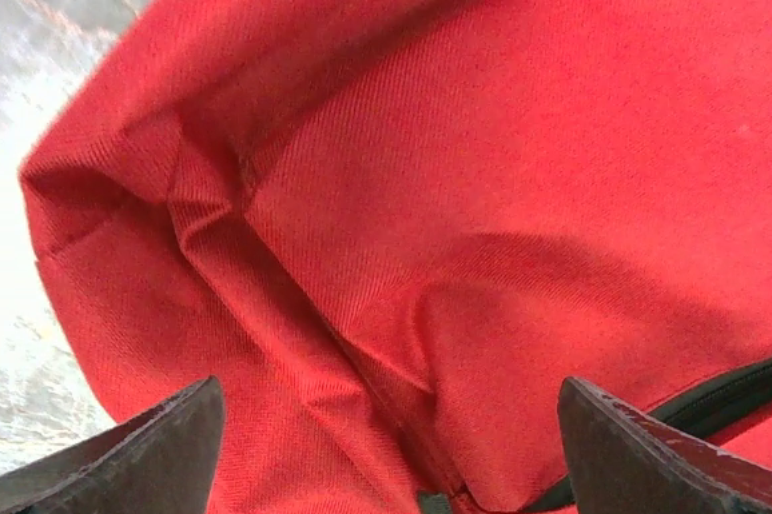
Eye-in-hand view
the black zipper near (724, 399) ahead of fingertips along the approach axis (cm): 3.0
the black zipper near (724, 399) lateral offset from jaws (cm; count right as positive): 12.1
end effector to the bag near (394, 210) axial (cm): 3.8
